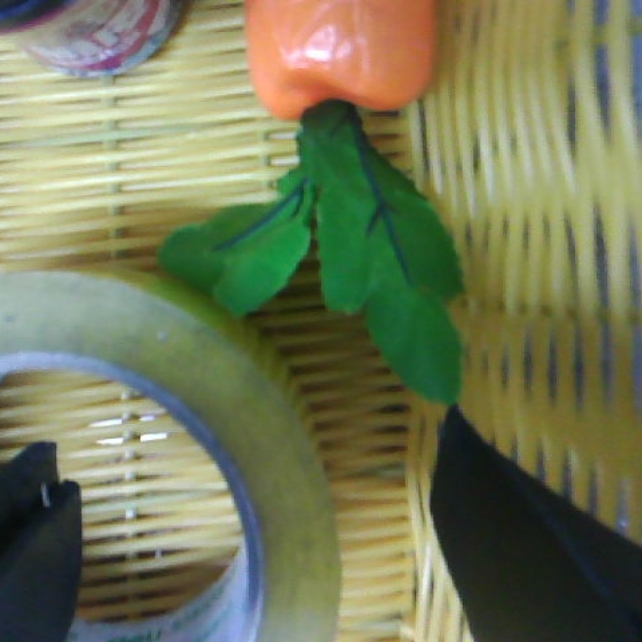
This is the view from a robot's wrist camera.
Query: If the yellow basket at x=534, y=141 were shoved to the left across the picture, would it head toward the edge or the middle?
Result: the middle
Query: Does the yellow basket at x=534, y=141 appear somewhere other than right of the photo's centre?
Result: no
